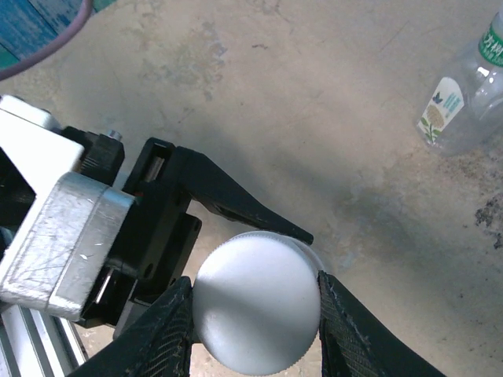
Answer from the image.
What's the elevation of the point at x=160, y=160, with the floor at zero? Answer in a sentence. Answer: The point at x=160, y=160 is 171 millimeters above the floor.
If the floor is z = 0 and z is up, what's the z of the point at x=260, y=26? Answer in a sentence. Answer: Relative to the floor, the height of the point at x=260, y=26 is 0 millimeters.
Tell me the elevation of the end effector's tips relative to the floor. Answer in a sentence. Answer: To bring its tips level with the floor, the hand must descend 212 millimeters.
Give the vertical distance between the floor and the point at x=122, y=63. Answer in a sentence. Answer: The point at x=122, y=63 is 0 millimeters above the floor.
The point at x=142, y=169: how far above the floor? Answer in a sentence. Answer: The point at x=142, y=169 is 175 millimeters above the floor.
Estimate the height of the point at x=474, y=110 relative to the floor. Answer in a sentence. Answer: The point at x=474, y=110 is 78 millimeters above the floor.
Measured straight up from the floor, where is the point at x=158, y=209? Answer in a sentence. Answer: Measured up from the floor, the point at x=158, y=209 is at 174 millimeters.
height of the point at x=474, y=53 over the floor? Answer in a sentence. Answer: Relative to the floor, the height of the point at x=474, y=53 is 111 millimeters.
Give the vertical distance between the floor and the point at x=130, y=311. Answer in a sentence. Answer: The point at x=130, y=311 is 171 millimeters above the floor.
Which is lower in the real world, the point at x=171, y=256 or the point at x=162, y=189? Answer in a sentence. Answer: The one that's lower is the point at x=171, y=256.
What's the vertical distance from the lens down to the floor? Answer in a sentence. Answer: The camera is 312 millimeters above the floor.
